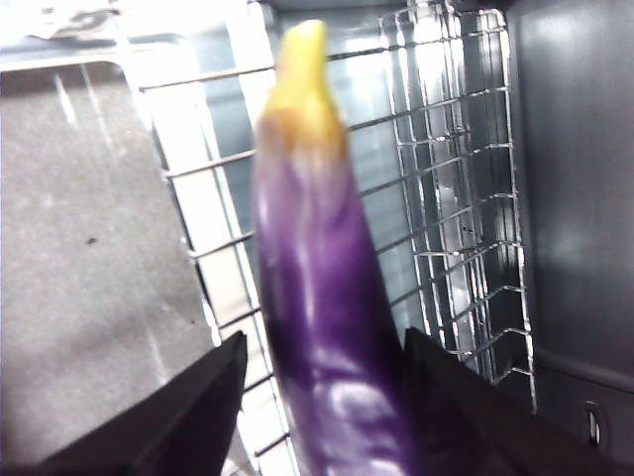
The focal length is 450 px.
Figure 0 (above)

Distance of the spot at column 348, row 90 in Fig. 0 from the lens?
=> About 0.247m.
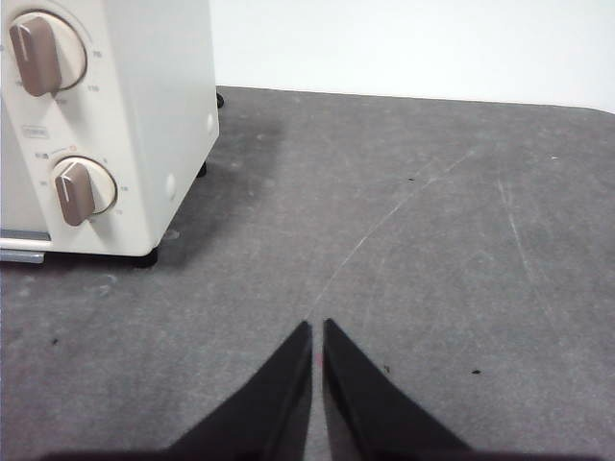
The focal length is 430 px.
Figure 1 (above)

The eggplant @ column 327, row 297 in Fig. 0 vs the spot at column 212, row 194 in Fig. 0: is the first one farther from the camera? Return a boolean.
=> false
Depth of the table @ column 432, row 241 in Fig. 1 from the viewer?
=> The depth is 0.362m.
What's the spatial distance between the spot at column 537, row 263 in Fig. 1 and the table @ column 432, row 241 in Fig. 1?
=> About 0.081m.
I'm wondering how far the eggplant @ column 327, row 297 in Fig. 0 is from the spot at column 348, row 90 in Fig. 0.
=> About 0.166m apart.
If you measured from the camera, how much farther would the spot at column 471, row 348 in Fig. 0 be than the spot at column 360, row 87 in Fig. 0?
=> My estimate is 0.055m.
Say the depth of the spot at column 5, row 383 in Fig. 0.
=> About 0.163m.
